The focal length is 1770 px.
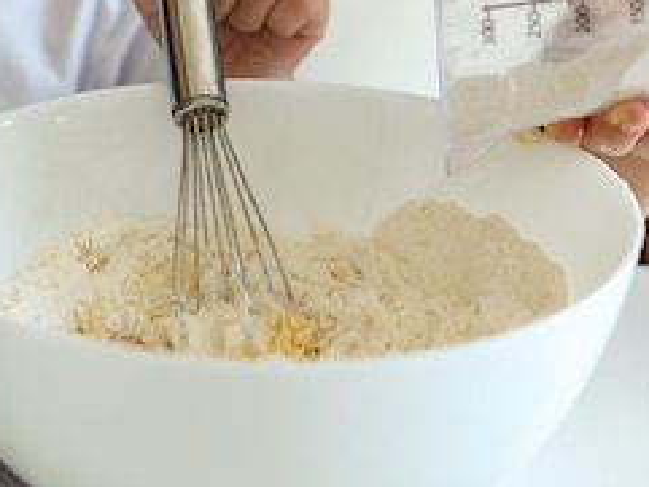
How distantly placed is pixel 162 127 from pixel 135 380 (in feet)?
0.95

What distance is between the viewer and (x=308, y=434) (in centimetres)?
61

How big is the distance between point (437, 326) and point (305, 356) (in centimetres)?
6

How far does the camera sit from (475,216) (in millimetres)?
834

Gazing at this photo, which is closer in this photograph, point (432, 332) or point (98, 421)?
point (98, 421)

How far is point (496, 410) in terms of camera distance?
640 mm

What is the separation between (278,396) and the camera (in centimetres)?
60

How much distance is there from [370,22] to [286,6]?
48 cm

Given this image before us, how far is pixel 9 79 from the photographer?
4.56 feet

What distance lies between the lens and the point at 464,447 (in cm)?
64

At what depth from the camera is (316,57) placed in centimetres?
151

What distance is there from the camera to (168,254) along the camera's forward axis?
2.80ft

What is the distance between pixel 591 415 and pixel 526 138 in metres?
0.14

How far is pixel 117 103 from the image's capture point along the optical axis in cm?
86

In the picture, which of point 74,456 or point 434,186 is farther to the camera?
point 434,186

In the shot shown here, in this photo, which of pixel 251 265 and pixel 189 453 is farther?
pixel 251 265

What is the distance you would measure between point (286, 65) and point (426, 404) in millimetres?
540

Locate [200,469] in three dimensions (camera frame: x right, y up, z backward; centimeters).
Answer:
(-4, -8, -62)

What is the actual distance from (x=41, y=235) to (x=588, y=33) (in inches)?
10.9

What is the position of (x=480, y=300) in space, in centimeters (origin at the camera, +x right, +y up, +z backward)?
(7, -3, -81)

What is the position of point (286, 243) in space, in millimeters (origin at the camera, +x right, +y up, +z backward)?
(-19, 0, -876)
